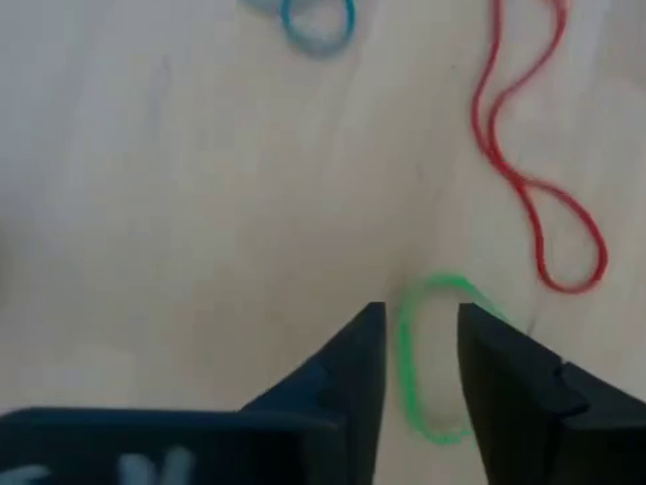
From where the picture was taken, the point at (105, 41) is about 0.17 m away.
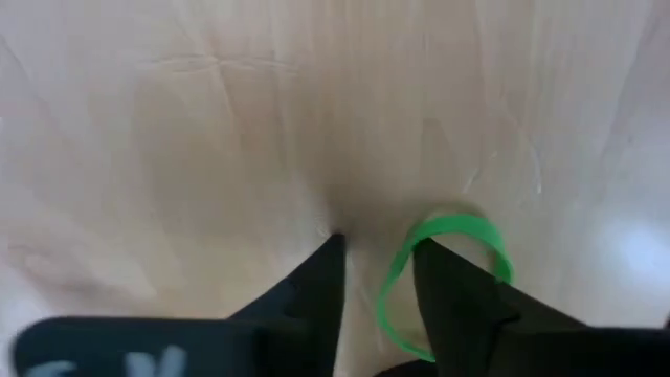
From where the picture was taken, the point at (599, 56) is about 0.07 m away.
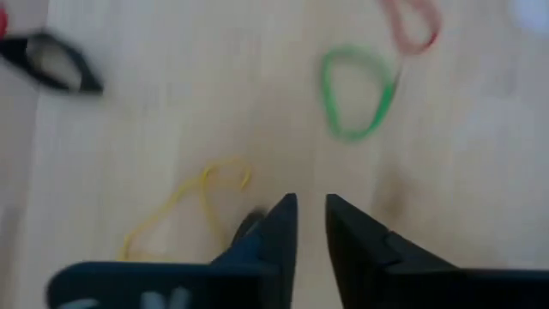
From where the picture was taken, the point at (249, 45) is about 0.19 m away.
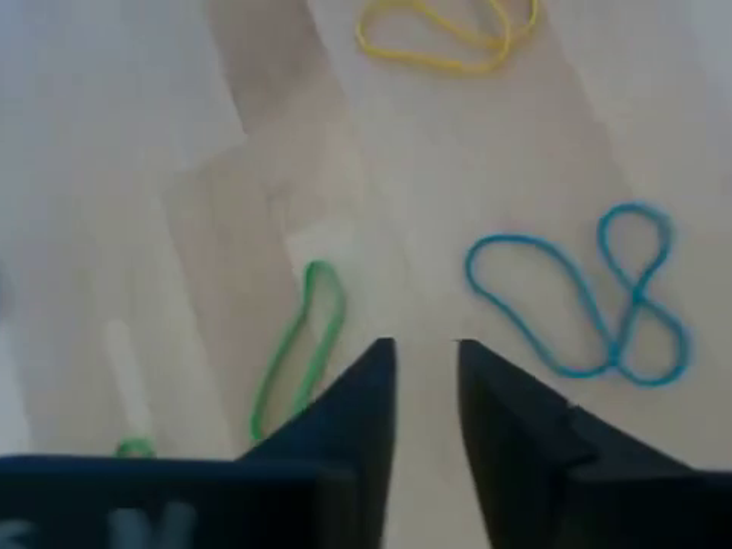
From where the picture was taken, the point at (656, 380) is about 0.18 m away.
